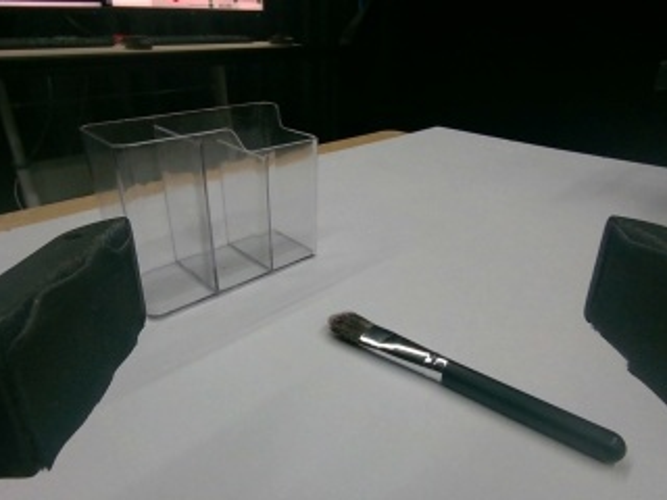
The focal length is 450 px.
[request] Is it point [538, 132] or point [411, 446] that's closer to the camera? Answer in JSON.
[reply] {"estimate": "point [411, 446]"}
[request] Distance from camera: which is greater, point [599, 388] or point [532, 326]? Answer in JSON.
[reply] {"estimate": "point [532, 326]"}
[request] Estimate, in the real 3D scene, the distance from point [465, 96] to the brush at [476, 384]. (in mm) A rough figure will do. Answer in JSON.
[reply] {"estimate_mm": 1137}
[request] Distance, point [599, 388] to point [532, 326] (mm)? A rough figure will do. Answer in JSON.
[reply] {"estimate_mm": 52}
